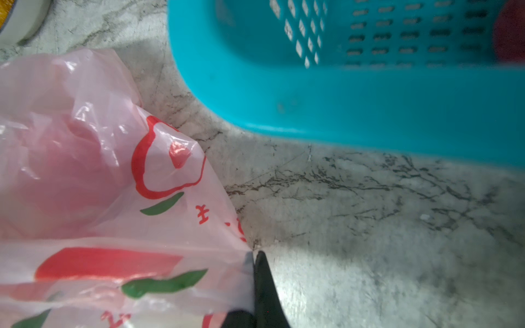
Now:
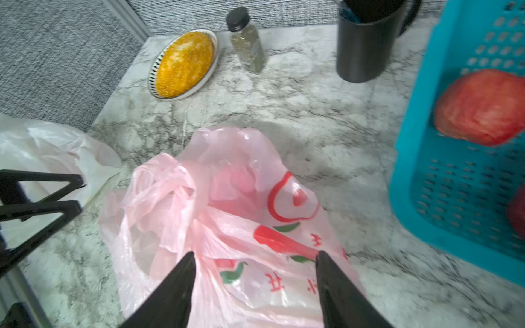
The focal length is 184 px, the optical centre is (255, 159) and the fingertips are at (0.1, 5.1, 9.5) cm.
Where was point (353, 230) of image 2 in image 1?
[258, 150]
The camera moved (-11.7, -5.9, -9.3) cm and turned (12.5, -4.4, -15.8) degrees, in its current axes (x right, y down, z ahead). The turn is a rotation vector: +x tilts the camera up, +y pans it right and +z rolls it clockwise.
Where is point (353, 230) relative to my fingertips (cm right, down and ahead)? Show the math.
Match in image 1: (258, 150)
Lens distortion: small
Corrected for the turn = (258, 150) rotated by (-12.5, 4.4, 15.8) degrees = (269, 193)
Shift in x = 269 - 353 = -84 px
Pixels from centre = 269 - 255 = 14 px
Depth = (focal length · move right - pixels from centre · move ahead) / shift = (184 · (-11.7) - 14 · (-9.3)) / (-84) = (-2152.8 - (-130.2)) / (-84) = -2022.6 / (-84) = 24.1 cm
Right of the camera ≈ 12.9 cm
Down from the camera ≈ 8.7 cm
Offset = (right, down, depth) - fingertips = (12.9, 8.7, 24.1) - (0.1, 5.1, 9.5) = (12.8, 3.6, 14.6) cm
Would closing now pinch that exact spot? no
